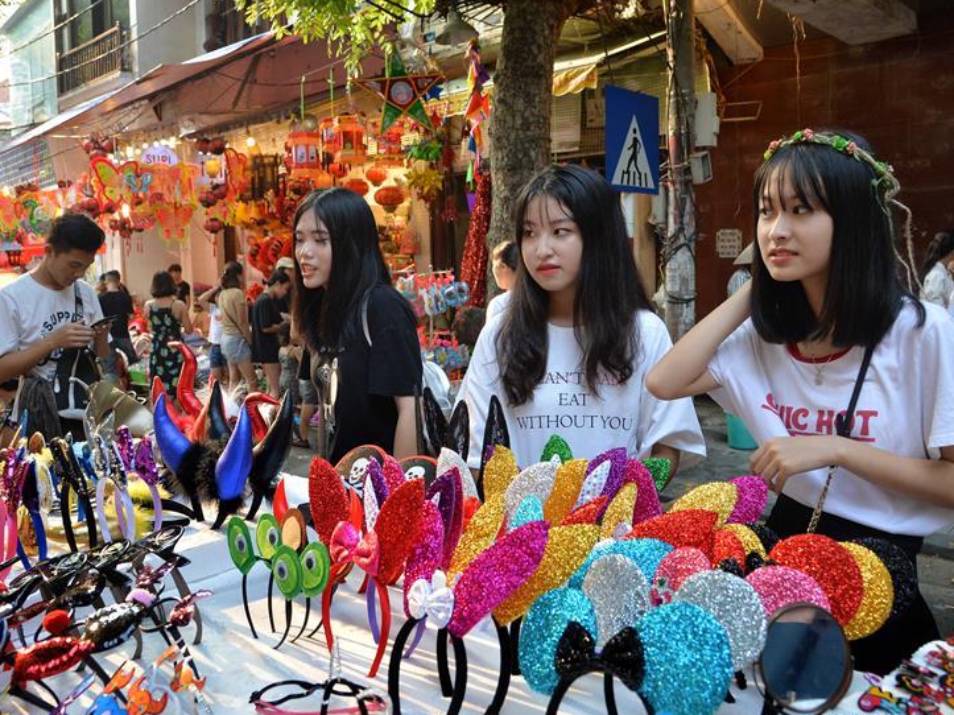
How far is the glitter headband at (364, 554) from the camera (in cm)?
106.0
